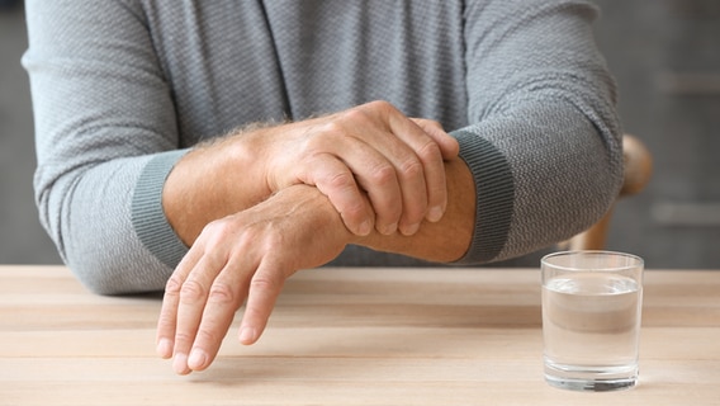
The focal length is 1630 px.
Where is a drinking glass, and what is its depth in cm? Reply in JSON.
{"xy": [591, 319], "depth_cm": 106.3}
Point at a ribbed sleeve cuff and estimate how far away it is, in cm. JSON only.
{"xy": [487, 197], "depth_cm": 131.1}
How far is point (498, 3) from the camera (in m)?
1.590
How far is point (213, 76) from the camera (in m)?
1.632
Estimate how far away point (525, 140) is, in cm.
135.6
